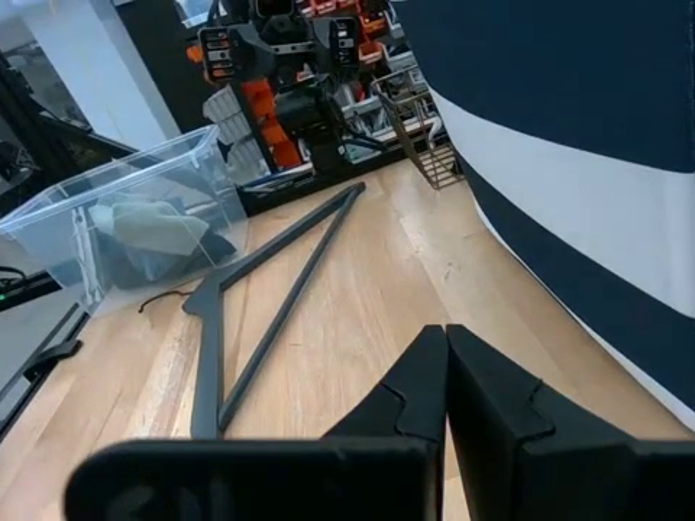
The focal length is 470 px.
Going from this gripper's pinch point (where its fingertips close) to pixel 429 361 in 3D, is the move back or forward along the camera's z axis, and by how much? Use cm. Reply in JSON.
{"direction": "back", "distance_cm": 2.5}

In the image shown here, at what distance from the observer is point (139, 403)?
1.410 feet

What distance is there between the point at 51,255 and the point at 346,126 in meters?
0.445

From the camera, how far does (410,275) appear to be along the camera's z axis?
0.444 m

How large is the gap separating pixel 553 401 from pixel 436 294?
342 millimetres

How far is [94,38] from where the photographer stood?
10.967ft

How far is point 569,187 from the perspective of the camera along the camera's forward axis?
19.5cm

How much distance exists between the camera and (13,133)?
26.71 inches

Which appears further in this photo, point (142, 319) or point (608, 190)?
point (142, 319)

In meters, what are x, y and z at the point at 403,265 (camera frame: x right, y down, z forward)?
(0.057, 0.005, 0.464)

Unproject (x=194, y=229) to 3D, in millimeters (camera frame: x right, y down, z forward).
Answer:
(-186, -38, 599)

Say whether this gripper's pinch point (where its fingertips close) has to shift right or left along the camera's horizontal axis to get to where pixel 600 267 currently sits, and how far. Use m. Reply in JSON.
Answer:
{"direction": "right", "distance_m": 0.097}

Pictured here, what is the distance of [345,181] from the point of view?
29.76 inches

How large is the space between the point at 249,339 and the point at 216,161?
10.96 inches

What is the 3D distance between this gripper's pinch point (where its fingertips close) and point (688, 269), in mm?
102

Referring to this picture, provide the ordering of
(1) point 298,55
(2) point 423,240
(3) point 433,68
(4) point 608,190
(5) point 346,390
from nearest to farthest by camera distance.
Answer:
(4) point 608,190 → (3) point 433,68 → (5) point 346,390 → (2) point 423,240 → (1) point 298,55

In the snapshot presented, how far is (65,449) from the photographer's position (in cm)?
41.3

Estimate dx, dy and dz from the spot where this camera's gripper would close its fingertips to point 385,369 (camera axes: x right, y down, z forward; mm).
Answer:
(7, 62, 241)

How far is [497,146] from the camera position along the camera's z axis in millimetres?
255

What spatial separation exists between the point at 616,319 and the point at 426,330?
0.172 metres

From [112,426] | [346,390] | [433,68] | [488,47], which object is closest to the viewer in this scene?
[488,47]

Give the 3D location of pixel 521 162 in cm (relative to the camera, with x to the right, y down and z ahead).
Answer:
(9.0, -5.0, 23.2)

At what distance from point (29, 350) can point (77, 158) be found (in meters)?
0.279

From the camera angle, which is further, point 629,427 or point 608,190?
point 629,427

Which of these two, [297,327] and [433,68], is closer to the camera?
[433,68]

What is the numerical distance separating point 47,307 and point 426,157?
0.616 m

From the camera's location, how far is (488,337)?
33.4cm
